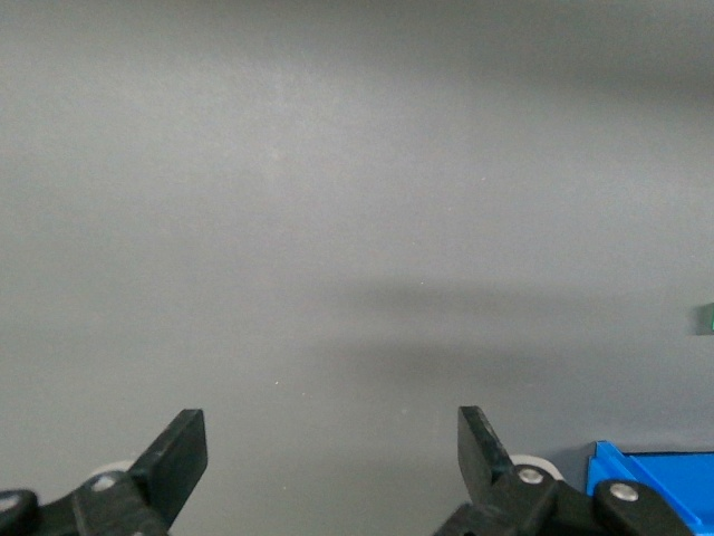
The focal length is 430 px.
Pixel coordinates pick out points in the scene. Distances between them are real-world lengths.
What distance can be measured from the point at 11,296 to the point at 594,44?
28.02 inches

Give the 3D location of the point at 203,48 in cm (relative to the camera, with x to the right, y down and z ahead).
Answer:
(-16.6, -23.8, 45.5)

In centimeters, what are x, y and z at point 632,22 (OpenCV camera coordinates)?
(28.8, -26.5, 45.6)

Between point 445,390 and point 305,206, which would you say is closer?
point 305,206

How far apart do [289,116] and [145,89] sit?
0.16 metres

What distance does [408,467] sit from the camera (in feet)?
1.79

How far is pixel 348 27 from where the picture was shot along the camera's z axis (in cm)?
45.3

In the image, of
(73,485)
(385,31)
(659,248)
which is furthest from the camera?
(73,485)

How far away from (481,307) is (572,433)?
8.11 inches

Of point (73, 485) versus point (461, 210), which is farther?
point (73, 485)

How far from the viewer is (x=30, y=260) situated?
0.49 meters

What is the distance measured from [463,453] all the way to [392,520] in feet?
1.60

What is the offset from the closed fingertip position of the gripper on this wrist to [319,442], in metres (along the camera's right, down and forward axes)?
(-0.041, 0.149, 0.373)

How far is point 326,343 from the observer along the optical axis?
1.687 feet

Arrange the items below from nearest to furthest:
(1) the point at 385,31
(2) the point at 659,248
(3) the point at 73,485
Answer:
(1) the point at 385,31 → (2) the point at 659,248 → (3) the point at 73,485

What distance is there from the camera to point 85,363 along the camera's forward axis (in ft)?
1.69

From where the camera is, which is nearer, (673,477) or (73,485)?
(673,477)

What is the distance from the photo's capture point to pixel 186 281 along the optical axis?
0.50 meters

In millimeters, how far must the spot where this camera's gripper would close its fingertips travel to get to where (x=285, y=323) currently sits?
354

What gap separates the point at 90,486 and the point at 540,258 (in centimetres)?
48.6

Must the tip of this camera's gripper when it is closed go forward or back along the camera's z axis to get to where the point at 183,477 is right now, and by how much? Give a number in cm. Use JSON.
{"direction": "back", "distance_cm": 3.1}

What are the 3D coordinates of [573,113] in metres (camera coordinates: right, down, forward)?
(0.235, -0.175, 0.472)

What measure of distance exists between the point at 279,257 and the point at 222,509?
338 mm

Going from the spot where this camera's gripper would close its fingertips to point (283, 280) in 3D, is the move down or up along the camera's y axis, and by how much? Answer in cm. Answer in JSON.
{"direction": "up", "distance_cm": 5.3}

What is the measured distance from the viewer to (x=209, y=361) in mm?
516

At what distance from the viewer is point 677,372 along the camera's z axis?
0.53 m

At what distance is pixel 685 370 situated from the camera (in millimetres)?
526
